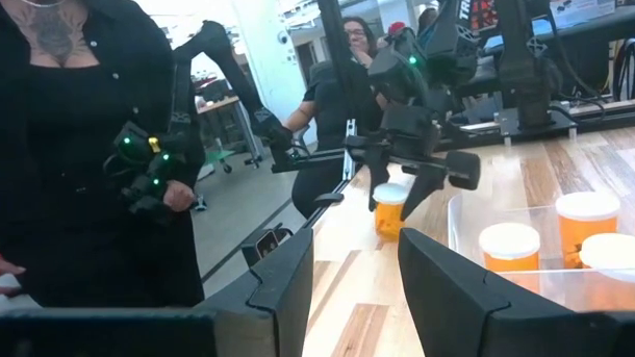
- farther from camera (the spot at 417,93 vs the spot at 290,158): spot at 290,158
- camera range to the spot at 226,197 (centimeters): 376.2
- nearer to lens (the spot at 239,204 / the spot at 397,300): spot at 397,300
